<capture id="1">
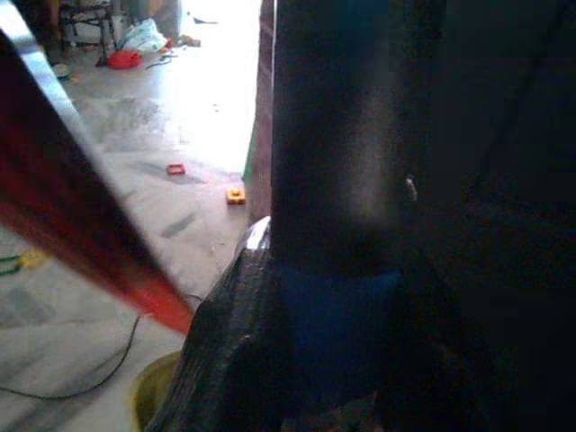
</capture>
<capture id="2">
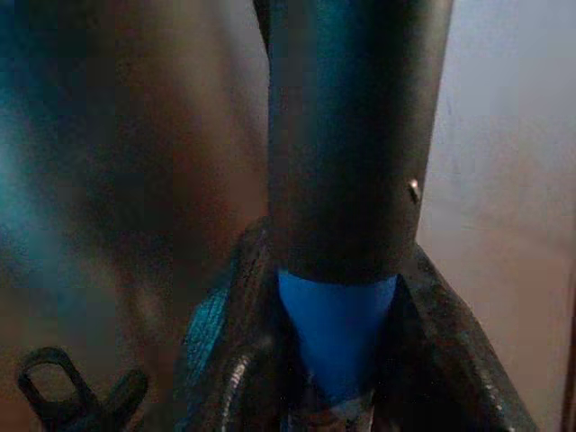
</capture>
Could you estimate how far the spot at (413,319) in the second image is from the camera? 6.1 centimeters.
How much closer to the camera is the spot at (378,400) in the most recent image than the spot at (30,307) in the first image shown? 87.4 centimeters.
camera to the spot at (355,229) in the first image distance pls 6.1 centimeters.
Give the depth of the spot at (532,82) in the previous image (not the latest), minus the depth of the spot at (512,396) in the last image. 28.8 centimeters.
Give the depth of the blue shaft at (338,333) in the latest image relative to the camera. 6.2 centimeters.
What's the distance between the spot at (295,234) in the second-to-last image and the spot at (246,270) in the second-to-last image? 1.1 centimeters.
